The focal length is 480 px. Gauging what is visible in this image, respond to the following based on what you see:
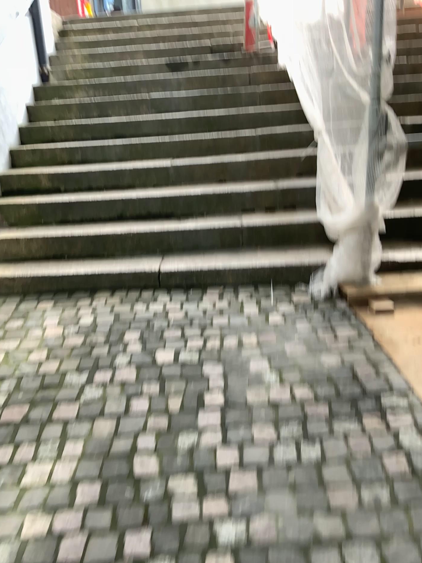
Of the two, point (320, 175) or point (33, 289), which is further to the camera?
point (320, 175)

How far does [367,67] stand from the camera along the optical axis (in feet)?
7.81

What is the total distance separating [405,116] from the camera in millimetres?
4014

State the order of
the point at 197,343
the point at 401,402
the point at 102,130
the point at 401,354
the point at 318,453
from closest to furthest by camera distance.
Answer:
the point at 318,453, the point at 401,402, the point at 401,354, the point at 197,343, the point at 102,130

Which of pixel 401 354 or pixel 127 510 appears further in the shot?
pixel 401 354

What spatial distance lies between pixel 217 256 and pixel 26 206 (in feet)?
4.72

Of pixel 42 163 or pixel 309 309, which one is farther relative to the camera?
pixel 42 163

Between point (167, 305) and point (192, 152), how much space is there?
169 cm

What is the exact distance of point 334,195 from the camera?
3118 millimetres

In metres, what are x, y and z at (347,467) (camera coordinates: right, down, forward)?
(0.47, 0.63, 1.64)

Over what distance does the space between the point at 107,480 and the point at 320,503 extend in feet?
2.35

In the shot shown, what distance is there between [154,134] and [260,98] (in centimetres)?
104

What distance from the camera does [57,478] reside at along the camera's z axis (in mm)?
1675

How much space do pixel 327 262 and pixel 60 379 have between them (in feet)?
5.24

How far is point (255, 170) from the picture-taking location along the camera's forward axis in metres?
3.67

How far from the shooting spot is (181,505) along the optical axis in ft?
5.09

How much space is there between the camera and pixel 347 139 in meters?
2.72

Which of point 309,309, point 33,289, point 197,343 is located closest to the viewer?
point 197,343

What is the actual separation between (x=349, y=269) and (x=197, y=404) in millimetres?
1232

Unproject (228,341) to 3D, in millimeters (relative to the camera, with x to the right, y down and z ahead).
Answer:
(86, 295, 2358)

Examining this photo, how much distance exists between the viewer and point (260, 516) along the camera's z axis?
1494 millimetres

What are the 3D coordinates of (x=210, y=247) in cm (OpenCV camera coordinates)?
(0, -23, 314)

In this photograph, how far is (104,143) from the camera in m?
4.06
